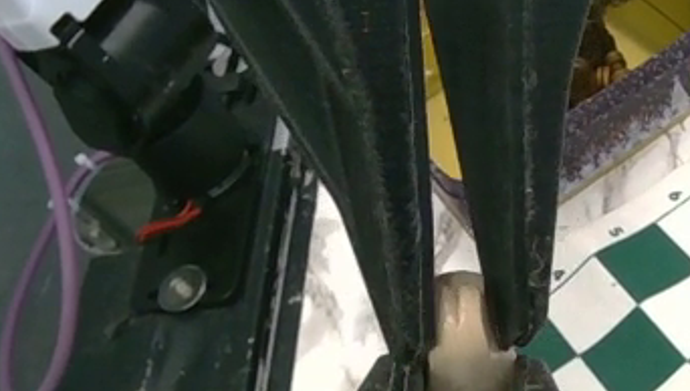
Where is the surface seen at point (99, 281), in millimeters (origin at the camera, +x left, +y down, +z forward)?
(144, 53, 559)

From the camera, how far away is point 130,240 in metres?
0.569

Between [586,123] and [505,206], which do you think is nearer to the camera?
[505,206]

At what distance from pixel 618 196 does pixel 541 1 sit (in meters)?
0.348

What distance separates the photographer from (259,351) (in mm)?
480

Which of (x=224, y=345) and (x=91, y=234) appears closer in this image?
(x=224, y=345)

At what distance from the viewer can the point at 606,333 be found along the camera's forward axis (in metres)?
0.396

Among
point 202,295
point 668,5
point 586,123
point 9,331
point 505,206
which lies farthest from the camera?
point 9,331

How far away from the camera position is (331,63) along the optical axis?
12.0 centimetres

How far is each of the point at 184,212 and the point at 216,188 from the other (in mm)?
24

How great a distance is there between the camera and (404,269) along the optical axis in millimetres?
123

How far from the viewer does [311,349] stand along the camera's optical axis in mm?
467

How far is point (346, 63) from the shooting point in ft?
0.378

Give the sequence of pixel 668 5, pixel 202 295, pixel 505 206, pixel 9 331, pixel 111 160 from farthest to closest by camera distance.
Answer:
pixel 111 160
pixel 9 331
pixel 202 295
pixel 668 5
pixel 505 206

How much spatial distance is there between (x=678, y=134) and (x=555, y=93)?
1.186 feet

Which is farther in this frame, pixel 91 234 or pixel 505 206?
pixel 91 234

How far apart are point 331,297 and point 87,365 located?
0.484 feet

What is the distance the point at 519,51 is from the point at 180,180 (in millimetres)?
436

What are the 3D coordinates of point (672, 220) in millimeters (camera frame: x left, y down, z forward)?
(-162, 12, 416)

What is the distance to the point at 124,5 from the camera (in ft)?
1.521

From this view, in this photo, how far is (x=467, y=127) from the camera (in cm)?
13.6

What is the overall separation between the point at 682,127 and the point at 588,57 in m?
0.065

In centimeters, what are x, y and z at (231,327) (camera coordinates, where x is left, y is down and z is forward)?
(6.0, 7.3, 49.5)
